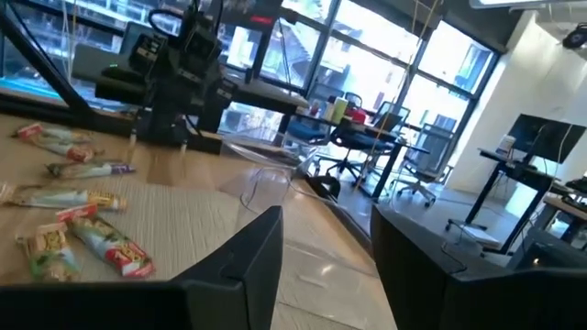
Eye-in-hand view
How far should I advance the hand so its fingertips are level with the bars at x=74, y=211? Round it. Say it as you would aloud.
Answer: nine inches
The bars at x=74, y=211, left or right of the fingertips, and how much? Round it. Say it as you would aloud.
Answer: eleven inches left
